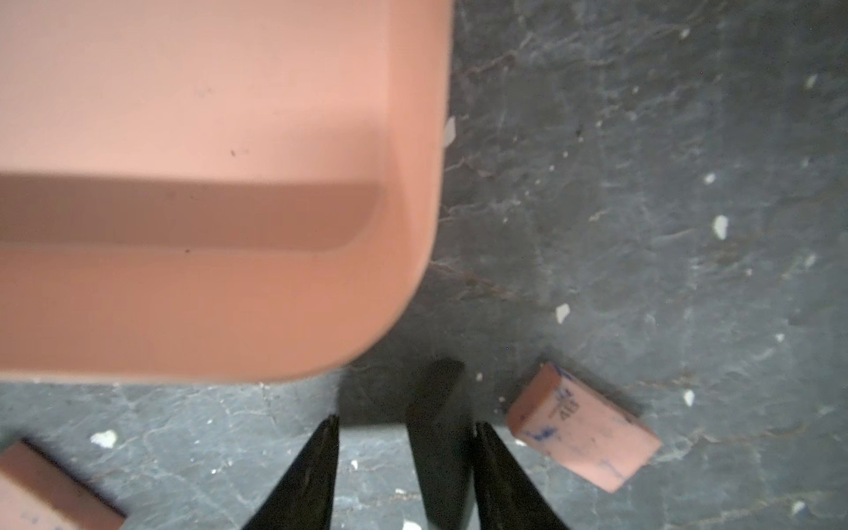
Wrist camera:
Q: Can u tell how long the pink eraser near (561, 416) is
Use cm.
A: ~5 centimetres
Q: What is the depth value of the pink eraser near (561, 416)? Use cm.
A: ~9 centimetres
